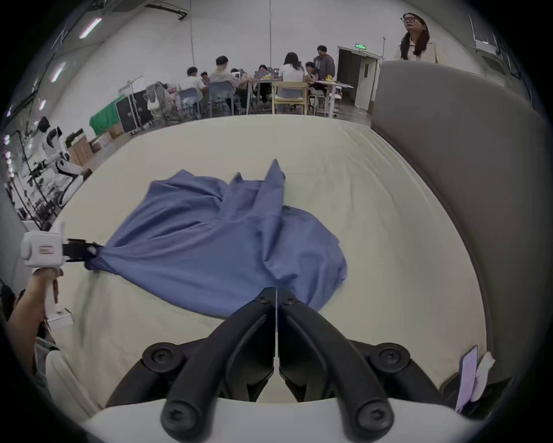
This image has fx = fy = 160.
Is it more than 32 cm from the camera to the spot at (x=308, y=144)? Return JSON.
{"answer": true}

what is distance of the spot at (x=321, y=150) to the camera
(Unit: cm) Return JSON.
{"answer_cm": 55.8}

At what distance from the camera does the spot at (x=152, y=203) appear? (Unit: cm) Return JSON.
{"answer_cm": 36.5}

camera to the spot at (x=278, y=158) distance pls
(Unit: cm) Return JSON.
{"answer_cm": 51.0}

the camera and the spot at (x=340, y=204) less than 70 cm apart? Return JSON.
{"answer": true}

